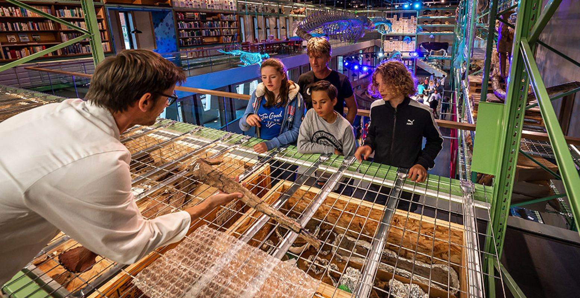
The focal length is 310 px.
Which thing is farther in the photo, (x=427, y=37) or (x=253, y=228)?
(x=427, y=37)

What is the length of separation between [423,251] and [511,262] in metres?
0.51

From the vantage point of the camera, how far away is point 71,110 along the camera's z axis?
0.85 metres

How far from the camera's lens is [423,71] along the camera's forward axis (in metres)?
23.4

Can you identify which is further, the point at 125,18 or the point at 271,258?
the point at 125,18

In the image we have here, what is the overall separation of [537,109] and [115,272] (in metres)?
4.54

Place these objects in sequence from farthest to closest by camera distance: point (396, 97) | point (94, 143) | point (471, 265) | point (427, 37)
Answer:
point (427, 37)
point (396, 97)
point (471, 265)
point (94, 143)

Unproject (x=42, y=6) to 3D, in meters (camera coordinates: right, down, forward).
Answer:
(-6.72, -3.89, 8.47)

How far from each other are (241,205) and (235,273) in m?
0.82

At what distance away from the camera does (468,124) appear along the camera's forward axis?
2.00 metres

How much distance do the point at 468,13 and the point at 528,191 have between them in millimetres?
5309

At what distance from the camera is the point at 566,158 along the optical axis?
59 centimetres

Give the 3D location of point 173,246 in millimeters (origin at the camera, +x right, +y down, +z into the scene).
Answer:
(-521, 435, 1395)

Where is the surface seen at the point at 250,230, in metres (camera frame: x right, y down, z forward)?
(-0.15, 0.30, 1.15)

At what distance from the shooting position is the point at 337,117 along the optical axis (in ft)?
6.61

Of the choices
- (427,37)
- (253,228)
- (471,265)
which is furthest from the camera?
(427,37)

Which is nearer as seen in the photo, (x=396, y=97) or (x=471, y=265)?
(x=471, y=265)

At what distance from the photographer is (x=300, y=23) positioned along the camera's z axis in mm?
8516

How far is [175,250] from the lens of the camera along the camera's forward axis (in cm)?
106

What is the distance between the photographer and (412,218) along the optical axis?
143 cm

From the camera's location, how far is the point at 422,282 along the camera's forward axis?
1.16 m

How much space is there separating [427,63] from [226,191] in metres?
17.1

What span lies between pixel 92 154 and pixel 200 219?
53cm
